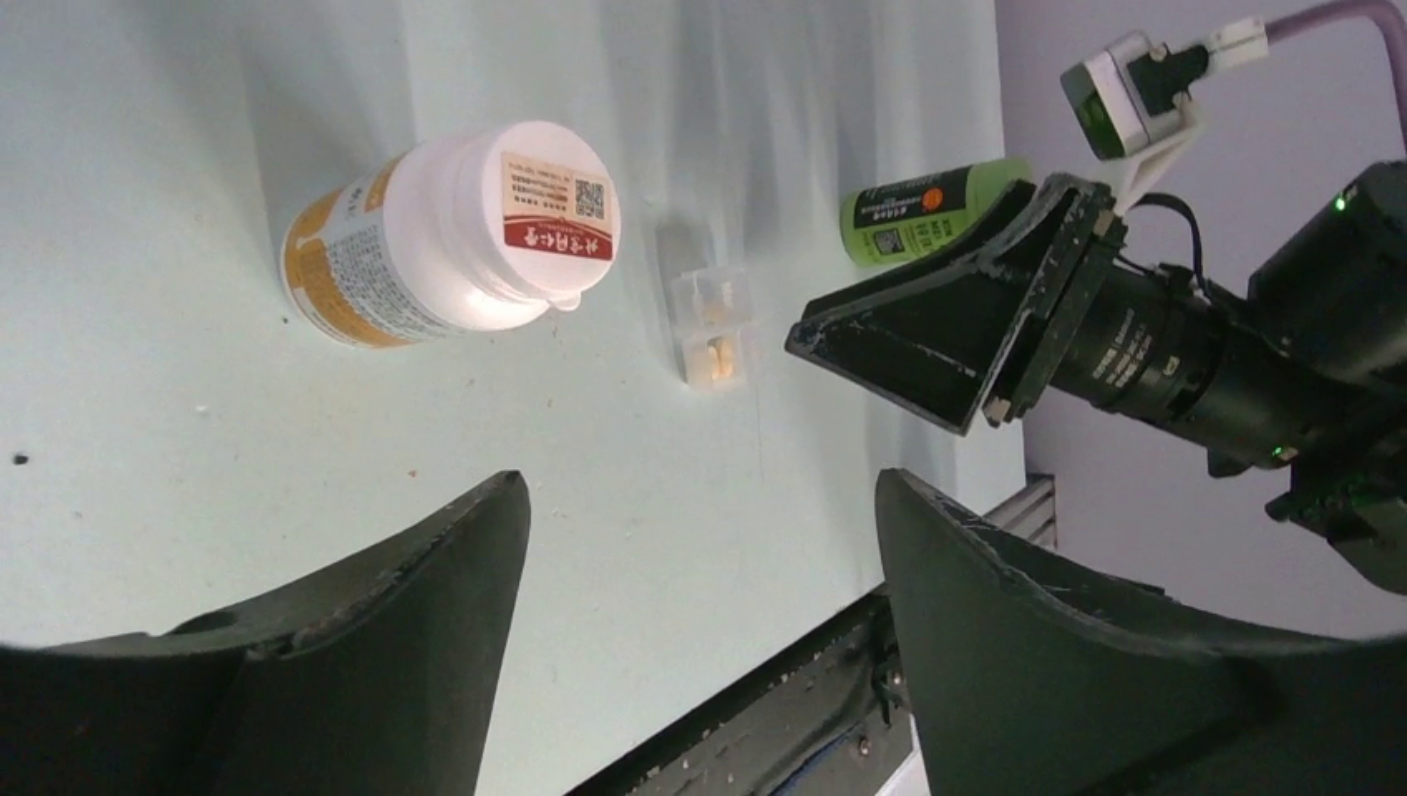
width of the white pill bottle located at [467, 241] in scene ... 1.7 inches
